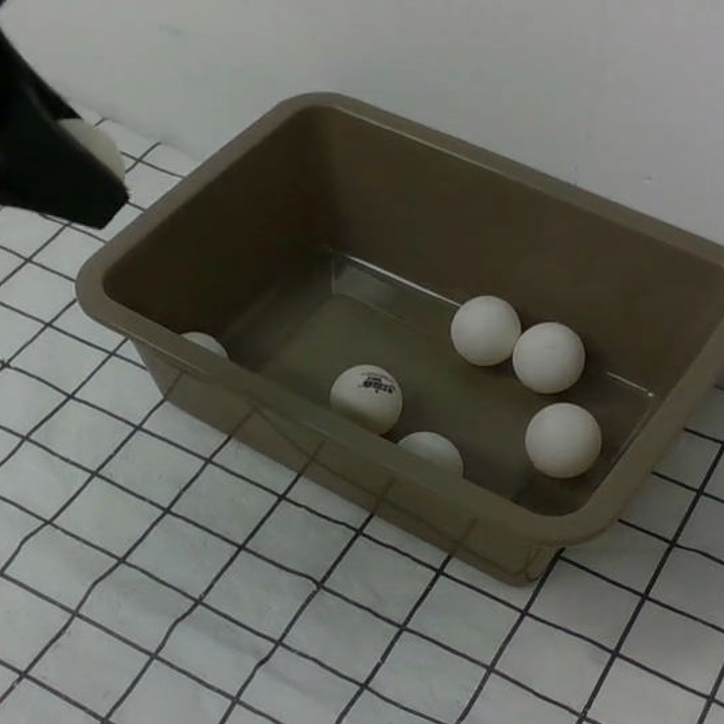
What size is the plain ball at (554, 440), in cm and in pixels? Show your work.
Actual size ≈ 3.9 cm
Opposite edges: (526, 440), (602, 440)
Size in pixels = 602 - 526 = 76 px
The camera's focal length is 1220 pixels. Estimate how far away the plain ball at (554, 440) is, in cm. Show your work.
Distance = focal length * actual size / size in pixels = 1220 * 3.9 / 76 = 62.6 cm
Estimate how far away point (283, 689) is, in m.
0.589
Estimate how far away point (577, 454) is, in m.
0.645
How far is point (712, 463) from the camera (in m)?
0.683
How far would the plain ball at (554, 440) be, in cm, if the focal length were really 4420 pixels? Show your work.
Distance = focal length * actual size / size in pixels = 4420 * 3.9 / 76 = 226.8 cm
